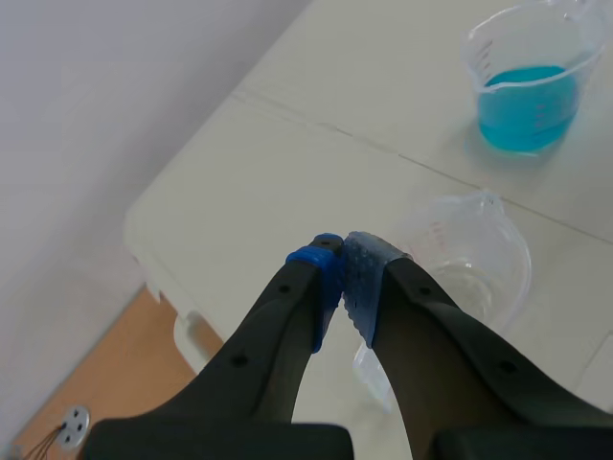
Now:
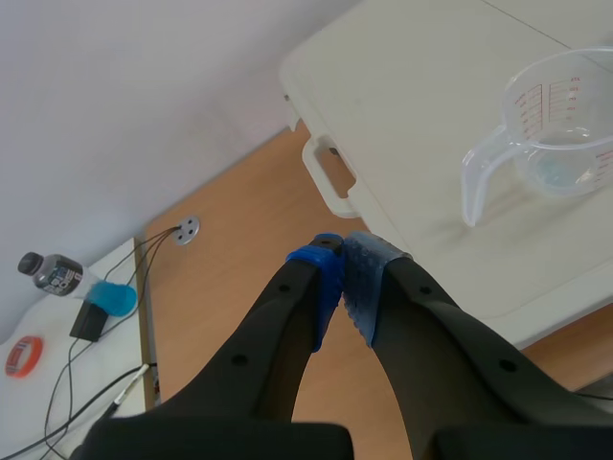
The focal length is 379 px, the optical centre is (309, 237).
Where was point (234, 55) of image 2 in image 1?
[70, 217]
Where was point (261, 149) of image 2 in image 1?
[139, 298]
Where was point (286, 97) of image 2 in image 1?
[136, 260]
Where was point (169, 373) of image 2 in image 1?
out of view
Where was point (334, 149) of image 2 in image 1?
[209, 324]
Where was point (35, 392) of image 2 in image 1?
out of view
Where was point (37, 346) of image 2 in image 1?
out of view
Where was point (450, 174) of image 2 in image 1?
[345, 336]
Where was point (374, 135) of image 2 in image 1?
[248, 300]
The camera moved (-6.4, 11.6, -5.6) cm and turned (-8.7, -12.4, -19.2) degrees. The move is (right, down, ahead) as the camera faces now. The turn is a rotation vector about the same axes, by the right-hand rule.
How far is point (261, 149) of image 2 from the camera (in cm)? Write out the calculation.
In image 1: (139, 298)
Lens distortion: small
With the camera's turn undone = (139, 298) rotated by (8.7, 12.4, 19.2) degrees = (229, 197)
Shift in y = 197 - 149 = 48 px
Pixels from centre = 197 - 237 = -40 px
Depth = (focal length * move down - pixels from centre * move ahead) / shift = (379 * 11.6 - (-40) * (-5.6)) / 48 = (4396.4 - 224) / 48 = 4172.4 / 48 = 86.9 cm
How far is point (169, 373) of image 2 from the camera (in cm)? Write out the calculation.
In image 1: out of view, so can't triangulate
Depth ~ 68.3 cm
